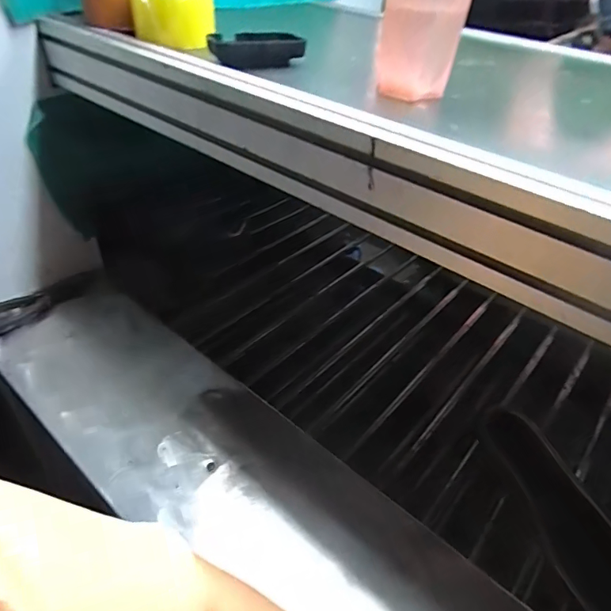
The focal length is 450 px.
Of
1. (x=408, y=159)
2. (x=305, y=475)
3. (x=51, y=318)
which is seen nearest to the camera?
(x=408, y=159)

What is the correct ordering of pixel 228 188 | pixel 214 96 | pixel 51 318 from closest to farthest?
pixel 214 96, pixel 51 318, pixel 228 188

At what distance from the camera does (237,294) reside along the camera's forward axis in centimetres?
89.9

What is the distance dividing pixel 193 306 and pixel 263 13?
0.549 m

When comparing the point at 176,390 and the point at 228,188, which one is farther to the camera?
the point at 228,188

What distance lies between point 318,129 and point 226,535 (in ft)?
1.443

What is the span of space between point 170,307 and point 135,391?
239 millimetres

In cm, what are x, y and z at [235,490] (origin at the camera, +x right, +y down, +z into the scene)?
(-8.5, 22.3, 54.4)

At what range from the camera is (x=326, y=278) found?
923 millimetres

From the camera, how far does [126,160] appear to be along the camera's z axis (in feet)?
2.307

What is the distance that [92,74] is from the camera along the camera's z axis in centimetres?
57.1

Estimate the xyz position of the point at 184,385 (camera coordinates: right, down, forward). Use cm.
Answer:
(-17.6, 11.6, 65.8)

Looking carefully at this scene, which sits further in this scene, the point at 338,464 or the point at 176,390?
the point at 176,390

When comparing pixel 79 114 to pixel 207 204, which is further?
pixel 207 204

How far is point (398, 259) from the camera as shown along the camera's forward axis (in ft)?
3.313

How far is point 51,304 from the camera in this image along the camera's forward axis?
75.9 cm

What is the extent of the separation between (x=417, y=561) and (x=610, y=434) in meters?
0.394

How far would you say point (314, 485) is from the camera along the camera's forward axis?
548 mm

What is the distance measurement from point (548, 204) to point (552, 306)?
0.073m

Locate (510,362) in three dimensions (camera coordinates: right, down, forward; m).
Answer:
(0.358, 0.101, 0.795)

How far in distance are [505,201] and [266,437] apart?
42.1 centimetres

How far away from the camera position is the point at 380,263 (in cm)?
99.3

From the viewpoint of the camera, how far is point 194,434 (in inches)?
23.20
